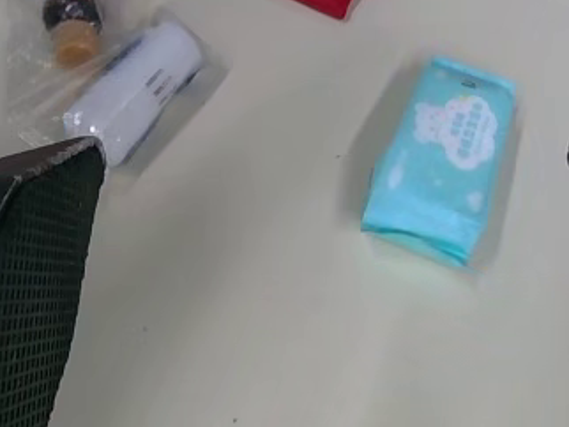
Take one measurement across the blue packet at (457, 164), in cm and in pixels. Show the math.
Real span ~ 4.4 cm
Opposite edges: (393, 143), (495, 177)
Span in the image = sqrt((495 - 393)**2 + (177 - 143)**2) = 108 px
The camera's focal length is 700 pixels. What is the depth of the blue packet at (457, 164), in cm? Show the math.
Depth = focal length * real span / span in the image = 700 * 4.4 / 108 = 28.5 cm
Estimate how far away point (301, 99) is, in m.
0.31
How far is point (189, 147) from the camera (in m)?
0.29
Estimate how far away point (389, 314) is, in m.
0.25
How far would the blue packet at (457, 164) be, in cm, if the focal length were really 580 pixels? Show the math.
Depth = focal length * real span / span in the image = 580 * 4.4 / 108 = 23.6 cm
